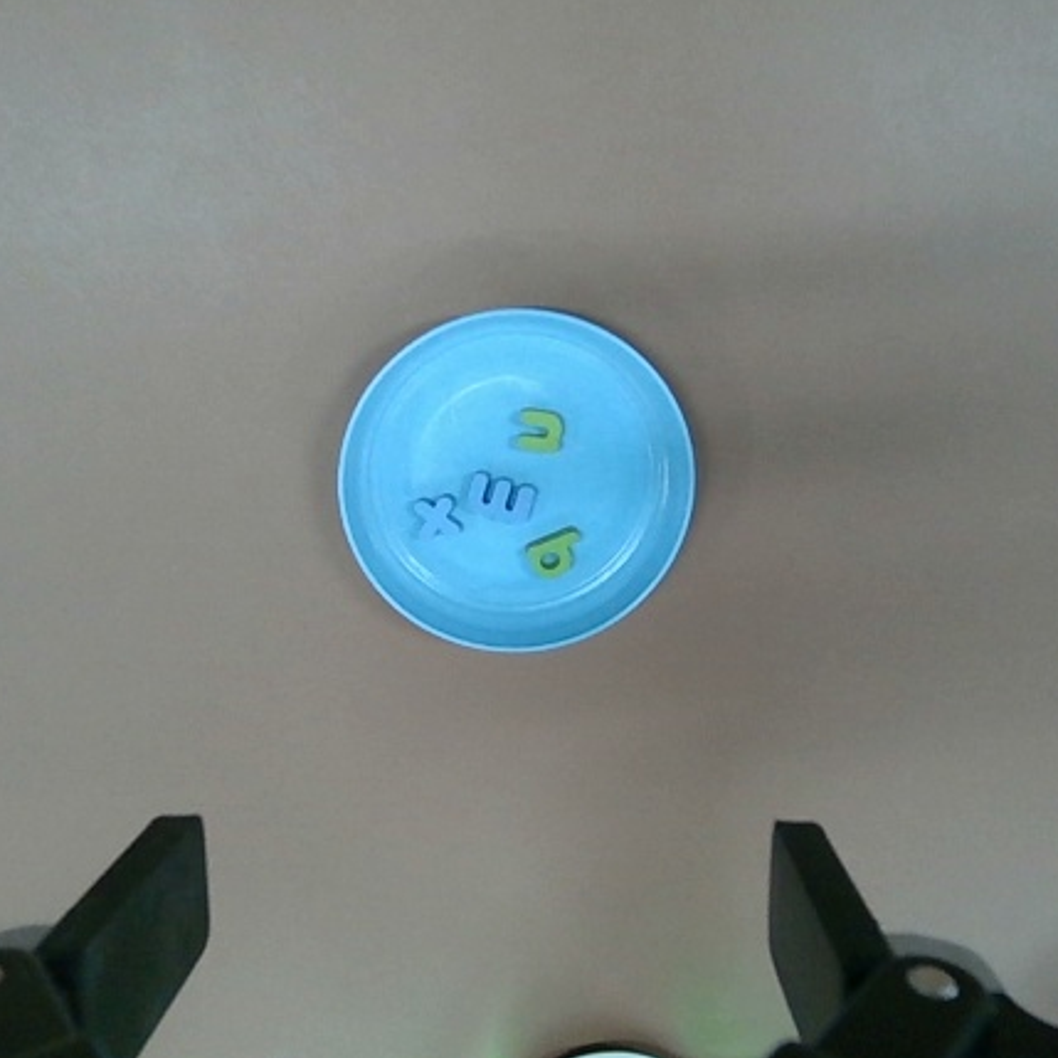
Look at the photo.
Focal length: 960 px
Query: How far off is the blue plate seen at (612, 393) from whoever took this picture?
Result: Around 54.6 centimeters
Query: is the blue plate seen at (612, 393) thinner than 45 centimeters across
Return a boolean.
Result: True
